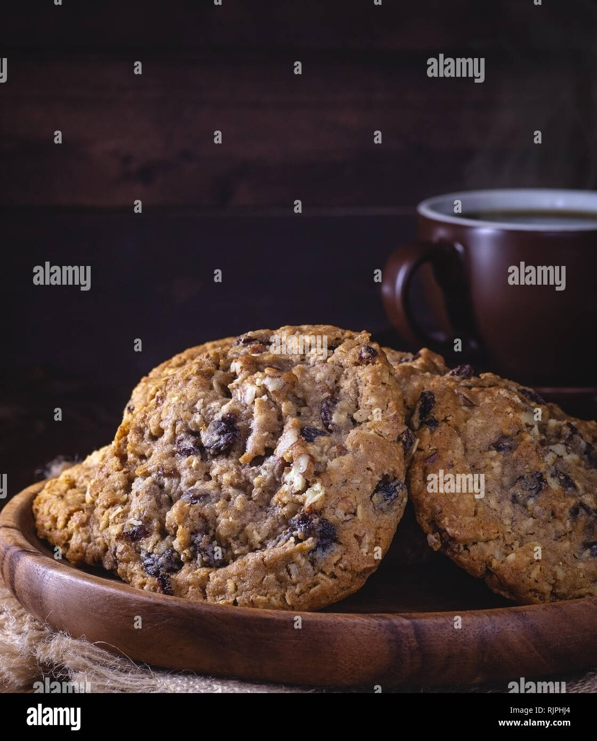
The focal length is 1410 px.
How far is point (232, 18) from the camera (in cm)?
63.4
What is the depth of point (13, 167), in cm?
66.0
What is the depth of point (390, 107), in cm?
66.3
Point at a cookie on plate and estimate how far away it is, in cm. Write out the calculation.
Position in the image: (260, 472)
Edges: (104, 561), (400, 392)
Span in the image = √((400 - 104)² + (561 - 392)²) = 341 px
Actual span ≈ 9.5 cm
Depth = focal length × actual span / span in the image = 1410 × 9.5 / 341 = 39.3 cm
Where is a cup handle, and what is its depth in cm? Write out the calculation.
Position in the image: (448, 287)
Edges: (406, 244), (469, 355)
Span in the image = √((469 - 406)² + (355 - 244)²) = 128 px
Actual span ≈ 4.7 cm
Depth = focal length × actual span / span in the image = 1410 × 4.7 / 128 = 51.8 cm
